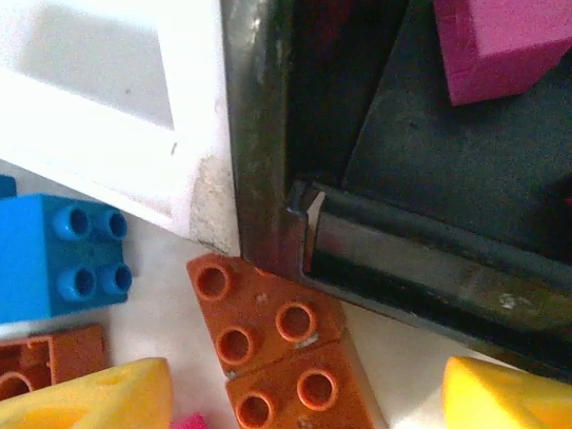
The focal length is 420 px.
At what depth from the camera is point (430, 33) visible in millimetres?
112

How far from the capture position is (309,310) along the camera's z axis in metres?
0.095

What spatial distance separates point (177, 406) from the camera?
0.127 metres

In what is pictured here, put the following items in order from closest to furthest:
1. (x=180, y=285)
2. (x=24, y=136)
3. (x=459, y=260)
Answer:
1. (x=459, y=260)
2. (x=24, y=136)
3. (x=180, y=285)

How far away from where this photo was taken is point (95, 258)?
12.1 centimetres

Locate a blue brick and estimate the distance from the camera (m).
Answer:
(59, 259), 0.108 m

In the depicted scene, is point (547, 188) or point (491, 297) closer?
point (491, 297)

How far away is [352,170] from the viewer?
11.4cm

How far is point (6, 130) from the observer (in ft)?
0.325

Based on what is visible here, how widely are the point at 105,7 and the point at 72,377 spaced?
0.117m

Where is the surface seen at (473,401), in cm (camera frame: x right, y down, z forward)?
(3.6, 3.5, 7.6)

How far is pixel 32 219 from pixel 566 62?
14.3 centimetres

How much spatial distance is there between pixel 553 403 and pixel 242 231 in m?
0.062

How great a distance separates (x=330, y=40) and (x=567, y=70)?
0.079m

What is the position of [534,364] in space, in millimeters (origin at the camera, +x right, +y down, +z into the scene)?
(45, 27, 73)

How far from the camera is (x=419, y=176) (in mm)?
110

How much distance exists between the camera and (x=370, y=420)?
0.094 meters

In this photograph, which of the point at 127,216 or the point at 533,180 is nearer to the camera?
the point at 533,180
